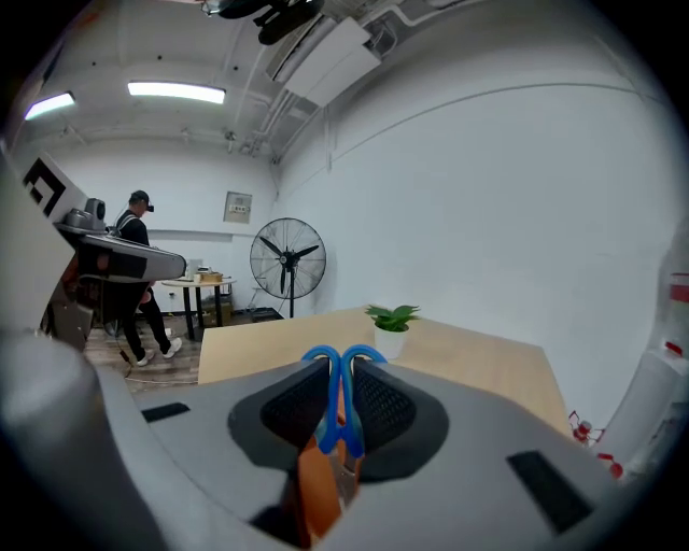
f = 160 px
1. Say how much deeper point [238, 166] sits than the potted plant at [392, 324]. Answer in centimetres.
167
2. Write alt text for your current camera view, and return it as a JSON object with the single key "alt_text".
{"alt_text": "Fisheye view of a robot gripper holding a blue-handled object in front of a wooden table with a potted plant, with a standing fan and a person in dark clothing in the background."}
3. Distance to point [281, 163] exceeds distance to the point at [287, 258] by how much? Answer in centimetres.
109
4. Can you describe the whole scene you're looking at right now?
I'm looking into a white-walled room through a wide fisheye view, with my gripper in the foreground holding something with blue loops like scissor handles. Beyond it is a light wooden table with a small potted plant on it. Further back there is a large black standing fan, and a person in dark clothes and a cap is near another table on the left.
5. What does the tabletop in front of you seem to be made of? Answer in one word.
Wood
